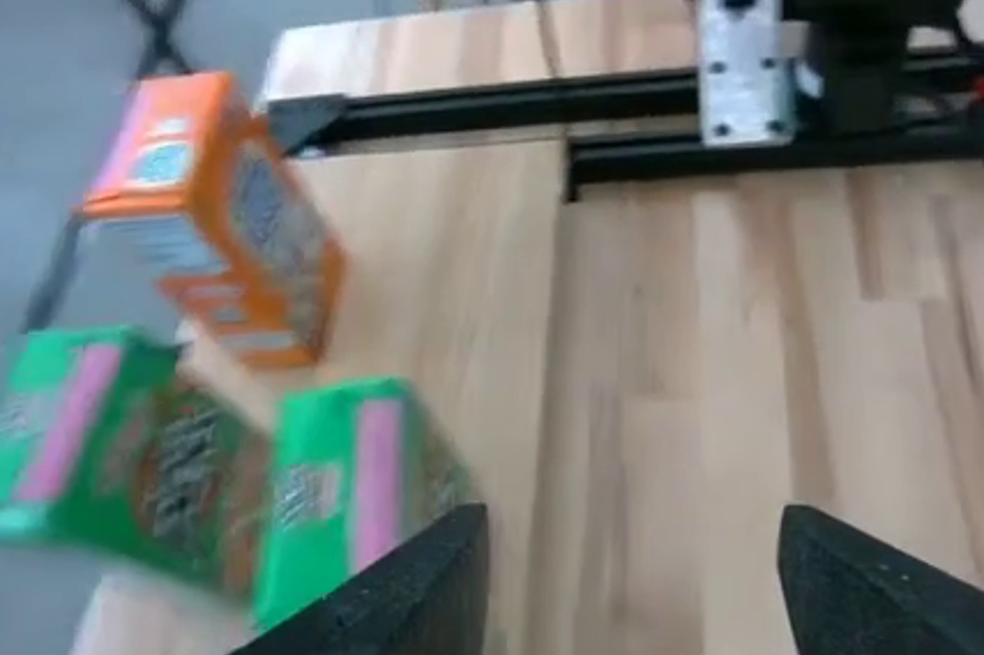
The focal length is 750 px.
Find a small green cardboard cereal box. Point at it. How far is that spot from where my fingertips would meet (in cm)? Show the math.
Where the fingertips would meet: at (637, 536), depth ≈ 11.0 cm
Small green cardboard cereal box: at (114, 467), depth ≈ 23.9 cm
Forward = object depth - fingertip depth = 23.9 - 11.0 = 12.9 cm
Right of the fingertips ≈ -15.7 cm
Down from the fingertips ≈ 0.1 cm
Distance = √(forward² + right² + down²) = √(12.9² + (-15.7)² + 0.1²) = 20.3 cm
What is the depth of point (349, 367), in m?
0.372
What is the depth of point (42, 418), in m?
0.229
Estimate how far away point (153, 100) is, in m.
0.292
